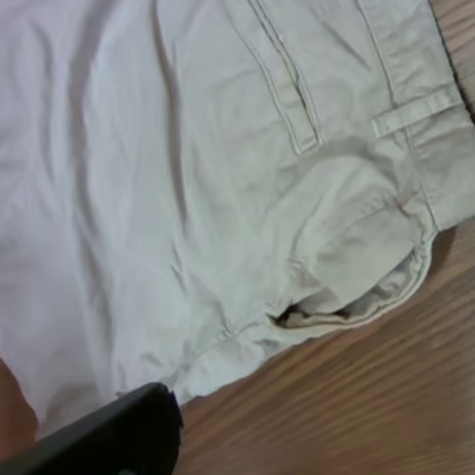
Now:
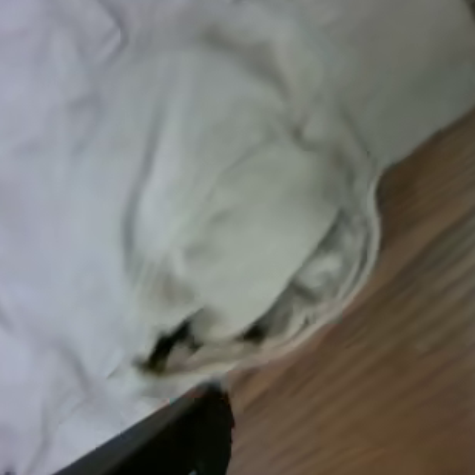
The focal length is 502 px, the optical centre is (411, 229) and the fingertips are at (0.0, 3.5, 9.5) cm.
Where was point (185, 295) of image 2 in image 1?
[313, 282]
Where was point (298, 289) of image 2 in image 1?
[376, 290]
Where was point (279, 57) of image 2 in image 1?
[396, 168]
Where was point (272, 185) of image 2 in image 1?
[383, 230]
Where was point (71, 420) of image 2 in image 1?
[209, 353]
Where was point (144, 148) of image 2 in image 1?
[316, 201]
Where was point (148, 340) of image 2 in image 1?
[284, 305]
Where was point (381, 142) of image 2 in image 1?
[441, 218]
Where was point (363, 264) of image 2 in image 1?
[417, 280]
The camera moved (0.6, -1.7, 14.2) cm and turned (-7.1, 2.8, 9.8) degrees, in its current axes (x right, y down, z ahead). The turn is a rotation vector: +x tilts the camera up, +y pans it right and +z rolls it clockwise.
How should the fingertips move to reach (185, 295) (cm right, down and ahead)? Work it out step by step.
In image 1: (313, 282)
Lens distortion: small
Without the rotation = (313, 282) rotated by (7.1, -2.8, -9.8) degrees = (293, 238)
Parallax in x = 293 - 185 = 108 px
Pixels from centre = 293 - 411 = -118 px
Depth = (focal length · move right - pixels from centre · move ahead) / parallax = (502 · 0.6 - (-118) · 14.2) / 108 = (301.2 - (-1675.6)) / 108 = 1976.8 / 108 = 18.3 cm
Right of the camera = (x - centre x) · depth / focal length = (185 - 411) · 18.3 / 502 = -8.2 cm
Down from the camera = (y - centre y) · depth / focal length = (295 - 229) · 18.3 / 502 = 2.4 cm
From the fingertips = (right, down, depth) - fingertips = (-8.2, 2.4, 18.3) - (0.0, 3.5, 9.5) = (-8.2, -1.1, 8.8) cm
Between the fingers? no
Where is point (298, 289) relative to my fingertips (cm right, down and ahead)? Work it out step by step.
In image 1: (376, 290)
Lens distortion: small
Without the rotation = (376, 290) rotated by (7.1, -2.8, -9.8) degrees = (357, 235)
Parallax in x = 357 - 298 = 59 px
Pixels from centre = 357 - 411 = -54 px
Depth = (focal length · move right - pixels from centre · move ahead) / parallax = (502 · 0.6 - (-54) · 14.2) / 59 = (301.2 - (-766.8)) / 59 = 1068 / 59 = 18.1 cm
Right of the camera = (x - centre x) · depth / focal length = (298 - 411) · 18.1 / 502 = -4.1 cm
Down from the camera = (y - centre y) · depth / focal length = (289 - 229) · 18.1 / 502 = 2.2 cm
From the fingertips = (right, down, depth) - fingertips = (-4.1, 2.2, 18.1) - (0.0, 3.5, 9.5) = (-4.1, -1.3, 8.6) cm
Between the fingers? no
